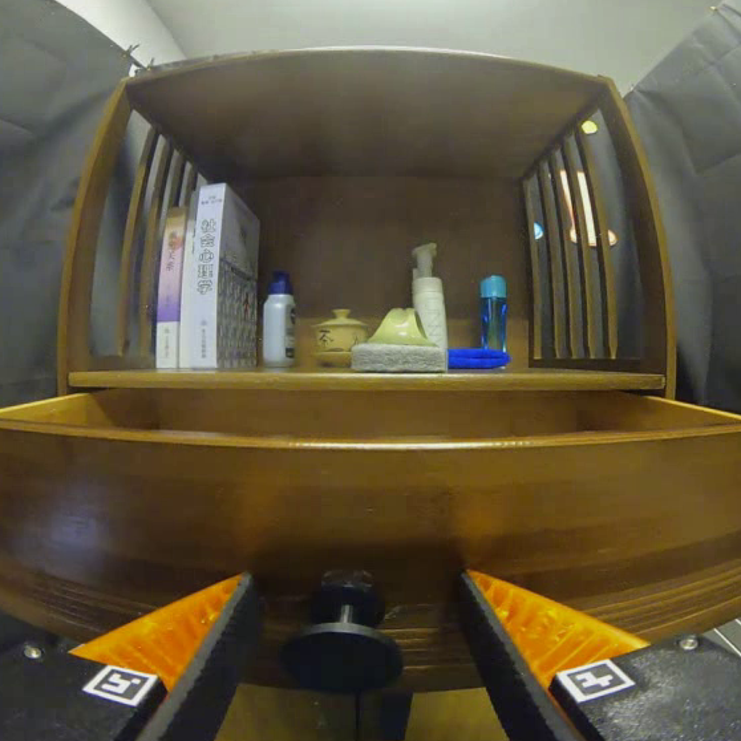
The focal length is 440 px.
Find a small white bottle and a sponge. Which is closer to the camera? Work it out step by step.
Small white bottle: pixel (280, 303), depth ≈ 52.5 cm
Sponge: pixel (375, 356), depth ≈ 32.3 cm
Compare the depths: 32.3 < 52.5
Closer to the camera: sponge
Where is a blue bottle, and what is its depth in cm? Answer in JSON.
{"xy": [493, 290], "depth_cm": 55.4}
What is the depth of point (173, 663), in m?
0.08
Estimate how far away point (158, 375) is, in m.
0.33
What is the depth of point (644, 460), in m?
0.14
